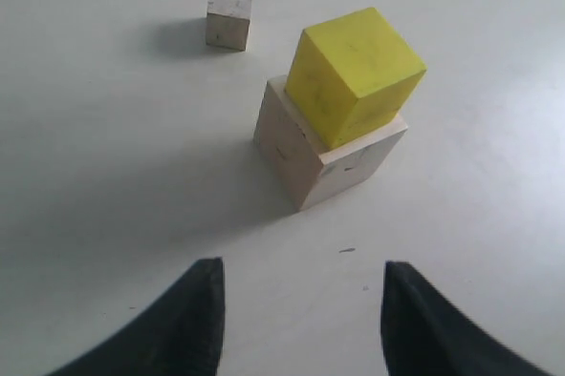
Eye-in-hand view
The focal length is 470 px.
| gripper line to the smallest wood cube @ (230, 15), vertical (wrist cam) (cm; count down as positive) | -5.3 |
| forward reach from the fingertips to the smallest wood cube @ (230, 15) (cm) | 34.3 |
| fingertip-to-smallest wood cube @ (230, 15) lateral offset (cm; positive means left) | +6.7 |
